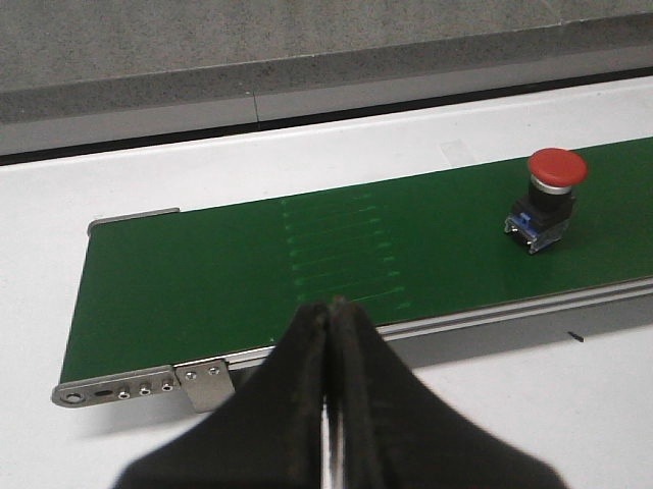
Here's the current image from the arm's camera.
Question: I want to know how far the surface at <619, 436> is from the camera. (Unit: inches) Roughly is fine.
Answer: 14 inches.

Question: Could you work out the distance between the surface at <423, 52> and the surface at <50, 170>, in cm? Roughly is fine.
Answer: 46 centimetres.

